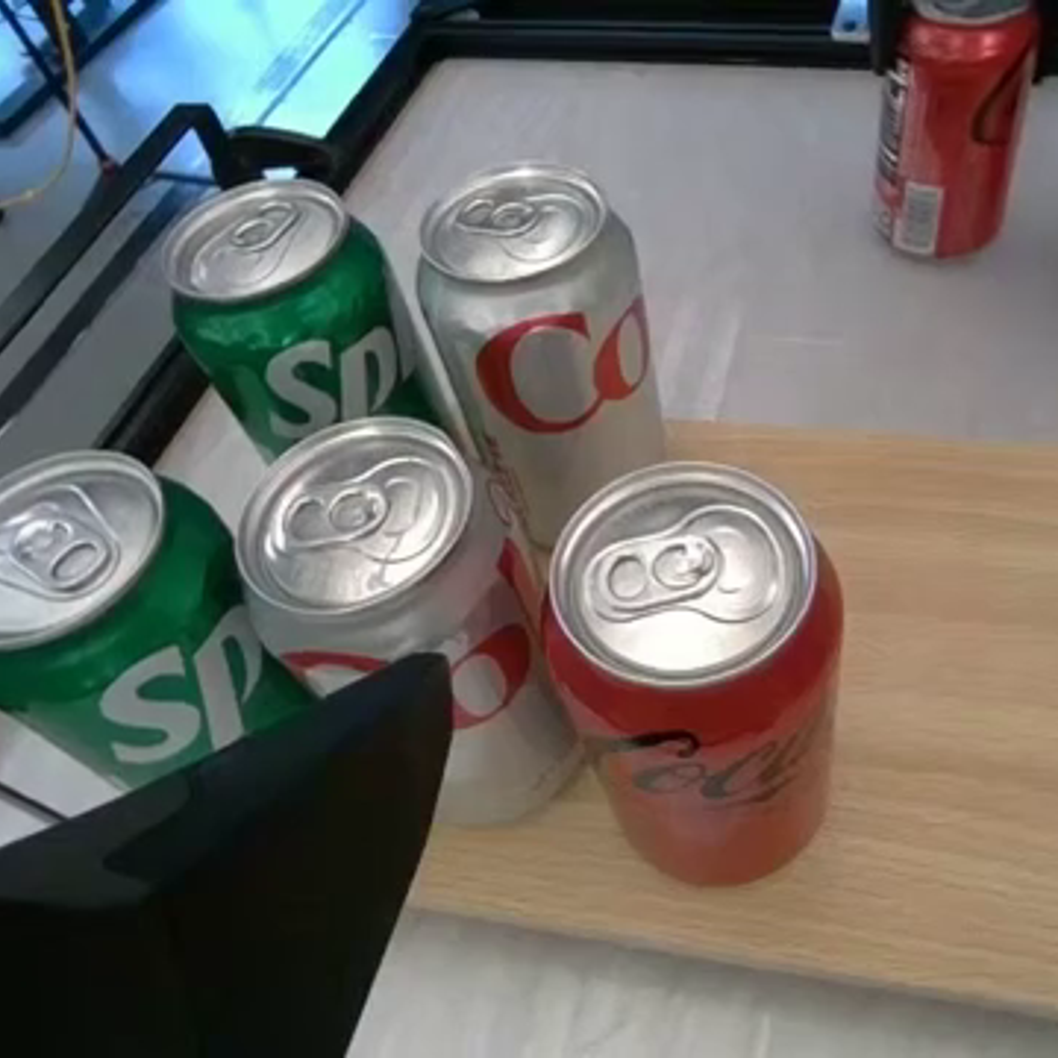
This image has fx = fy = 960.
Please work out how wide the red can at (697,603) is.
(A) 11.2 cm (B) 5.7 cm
(B)
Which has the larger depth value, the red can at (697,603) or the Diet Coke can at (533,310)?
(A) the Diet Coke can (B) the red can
(A)
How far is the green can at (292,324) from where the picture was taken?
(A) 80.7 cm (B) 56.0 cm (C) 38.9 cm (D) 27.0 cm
(D)
